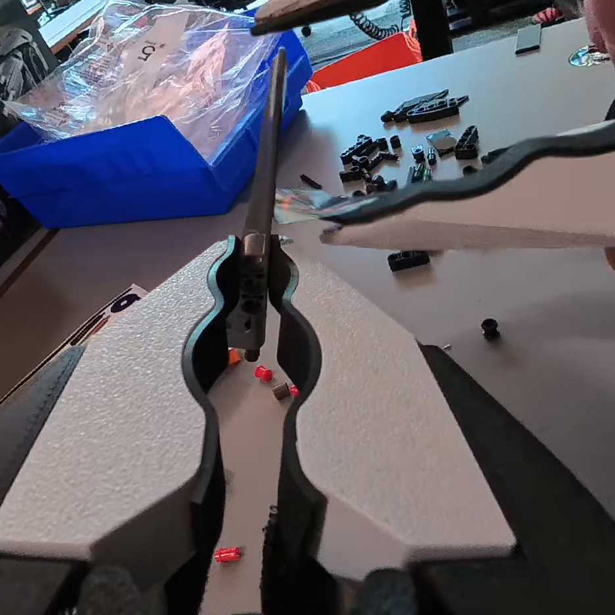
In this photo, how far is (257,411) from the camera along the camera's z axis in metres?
0.286

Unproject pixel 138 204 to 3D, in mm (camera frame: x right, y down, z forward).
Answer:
(-162, -97, 481)

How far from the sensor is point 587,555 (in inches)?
2.63

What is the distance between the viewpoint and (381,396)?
0.086m

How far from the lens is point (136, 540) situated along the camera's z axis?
0.210 feet

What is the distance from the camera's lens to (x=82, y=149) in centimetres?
43.9

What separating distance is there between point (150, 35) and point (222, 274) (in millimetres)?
503

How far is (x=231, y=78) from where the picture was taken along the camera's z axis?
0.475m

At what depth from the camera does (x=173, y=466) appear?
0.234 feet

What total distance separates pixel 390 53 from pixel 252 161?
5.539 feet

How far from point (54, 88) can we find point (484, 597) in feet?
1.998

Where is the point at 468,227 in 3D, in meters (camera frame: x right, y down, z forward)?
(0.033, -0.017, 0.118)

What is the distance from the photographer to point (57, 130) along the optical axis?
0.498 meters

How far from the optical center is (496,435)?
81 mm

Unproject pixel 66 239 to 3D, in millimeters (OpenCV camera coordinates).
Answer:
(-264, -74, 545)
